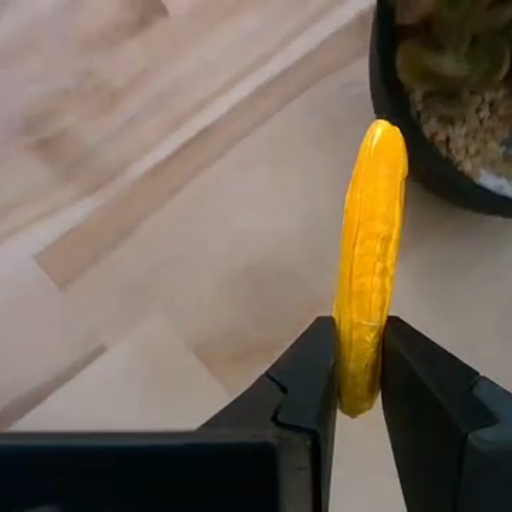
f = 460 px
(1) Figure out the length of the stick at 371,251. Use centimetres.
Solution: 6 cm.
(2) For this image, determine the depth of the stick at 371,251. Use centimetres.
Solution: 10 cm.
